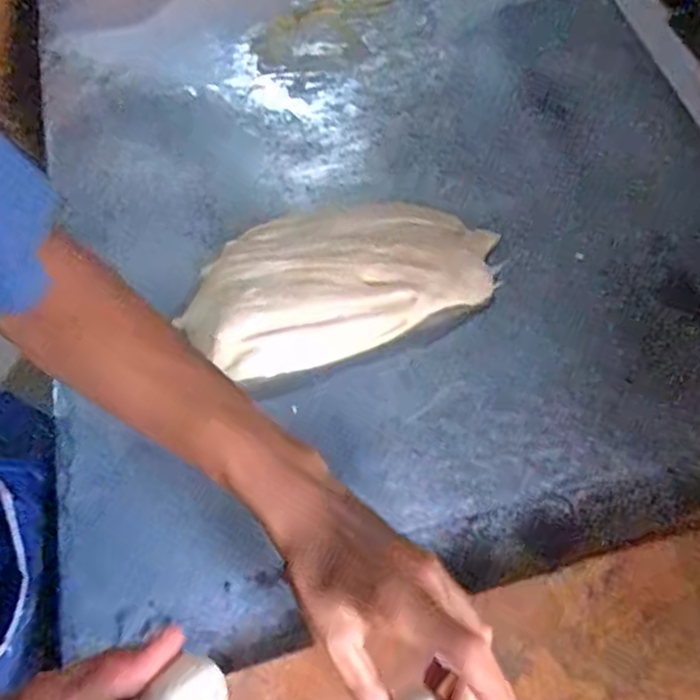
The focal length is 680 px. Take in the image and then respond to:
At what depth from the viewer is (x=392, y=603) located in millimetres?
332

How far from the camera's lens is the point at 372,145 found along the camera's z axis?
700 mm

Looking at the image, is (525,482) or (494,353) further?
(494,353)

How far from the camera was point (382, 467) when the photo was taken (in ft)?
1.687

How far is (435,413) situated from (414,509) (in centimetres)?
8.2

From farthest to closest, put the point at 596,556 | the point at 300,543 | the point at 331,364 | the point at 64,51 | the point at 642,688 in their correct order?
the point at 64,51
the point at 331,364
the point at 596,556
the point at 642,688
the point at 300,543

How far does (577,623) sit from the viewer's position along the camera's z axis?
0.446m

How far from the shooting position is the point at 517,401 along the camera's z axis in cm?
55.0

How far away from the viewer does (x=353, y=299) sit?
0.571m

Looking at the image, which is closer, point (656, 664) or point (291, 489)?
point (291, 489)

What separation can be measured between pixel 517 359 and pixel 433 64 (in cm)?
39.7

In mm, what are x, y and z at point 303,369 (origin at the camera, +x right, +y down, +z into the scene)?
(-38, 16, 557)

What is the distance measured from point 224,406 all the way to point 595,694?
0.292 m

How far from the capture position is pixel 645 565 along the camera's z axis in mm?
468

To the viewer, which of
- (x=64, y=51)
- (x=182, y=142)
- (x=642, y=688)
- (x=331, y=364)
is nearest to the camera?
(x=642, y=688)

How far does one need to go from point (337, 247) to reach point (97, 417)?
243mm

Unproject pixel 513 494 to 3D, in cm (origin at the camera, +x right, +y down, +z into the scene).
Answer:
(12.1, 10.7, 50.5)

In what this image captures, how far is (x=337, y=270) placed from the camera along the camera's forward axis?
0.577 metres

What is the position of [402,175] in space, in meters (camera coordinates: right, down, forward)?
(0.054, -0.177, 0.688)

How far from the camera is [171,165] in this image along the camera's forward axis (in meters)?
0.709

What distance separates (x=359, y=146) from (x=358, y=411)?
304 mm

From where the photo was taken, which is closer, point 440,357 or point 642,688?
point 642,688

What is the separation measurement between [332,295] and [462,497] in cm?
19.5
